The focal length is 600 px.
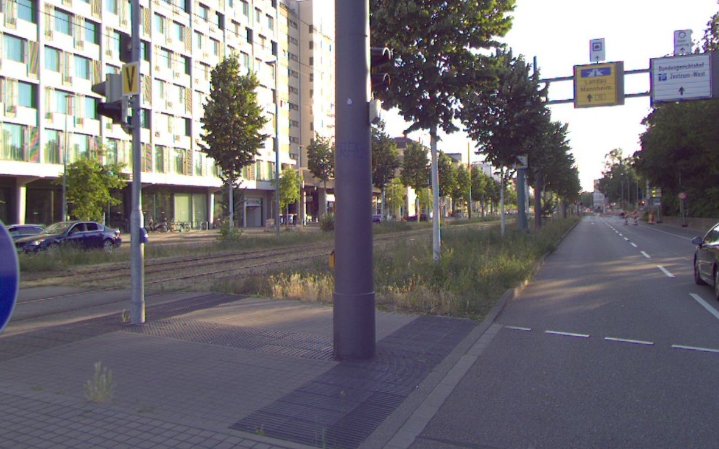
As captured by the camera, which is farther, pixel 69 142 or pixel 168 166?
pixel 168 166

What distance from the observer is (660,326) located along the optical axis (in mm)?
8198

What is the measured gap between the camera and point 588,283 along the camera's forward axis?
40.9 ft

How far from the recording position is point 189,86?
2193 inches

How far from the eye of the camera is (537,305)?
983cm

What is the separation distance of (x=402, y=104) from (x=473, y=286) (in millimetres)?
3412

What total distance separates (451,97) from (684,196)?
51665 mm

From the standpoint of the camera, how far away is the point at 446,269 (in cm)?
1145

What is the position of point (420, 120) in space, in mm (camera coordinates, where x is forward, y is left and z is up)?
(11778, -1185, 1962)

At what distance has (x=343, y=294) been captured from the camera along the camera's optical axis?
19.6 feet

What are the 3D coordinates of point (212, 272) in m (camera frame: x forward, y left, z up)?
(13.07, 3.24, -1.02)

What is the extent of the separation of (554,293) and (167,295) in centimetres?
680

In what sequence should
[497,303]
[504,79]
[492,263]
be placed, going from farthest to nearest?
[504,79] → [492,263] → [497,303]

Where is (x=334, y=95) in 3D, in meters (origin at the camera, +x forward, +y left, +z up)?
(6.00, 0.26, 1.25)

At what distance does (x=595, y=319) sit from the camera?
28.6 ft

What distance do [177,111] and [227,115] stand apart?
32.4m

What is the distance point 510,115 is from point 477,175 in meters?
60.8

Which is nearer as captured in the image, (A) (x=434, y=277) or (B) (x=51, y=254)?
(A) (x=434, y=277)

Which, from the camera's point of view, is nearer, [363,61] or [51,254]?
[363,61]

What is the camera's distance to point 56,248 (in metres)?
16.6

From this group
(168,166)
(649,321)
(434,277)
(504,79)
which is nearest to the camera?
(649,321)

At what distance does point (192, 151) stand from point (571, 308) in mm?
50727

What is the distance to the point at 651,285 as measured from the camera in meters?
12.4
